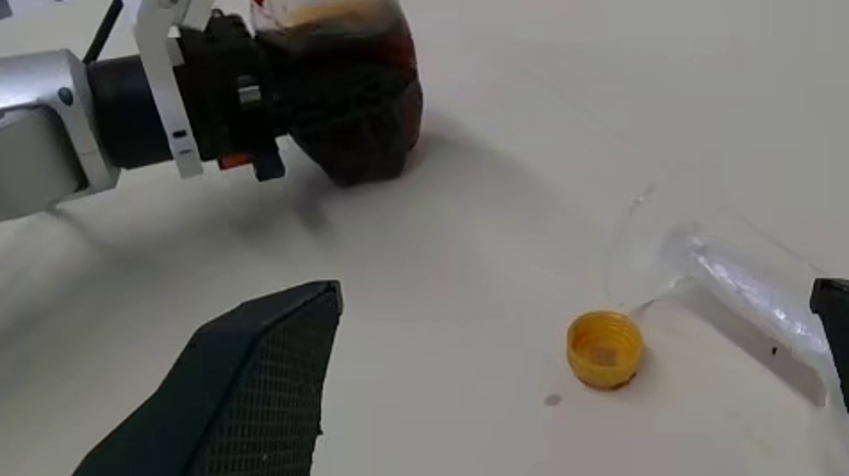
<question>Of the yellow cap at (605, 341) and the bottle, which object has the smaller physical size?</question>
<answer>The yellow cap</answer>
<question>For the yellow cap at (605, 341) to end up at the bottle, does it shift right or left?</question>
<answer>Left</answer>
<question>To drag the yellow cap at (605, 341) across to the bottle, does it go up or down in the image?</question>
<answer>Up</answer>
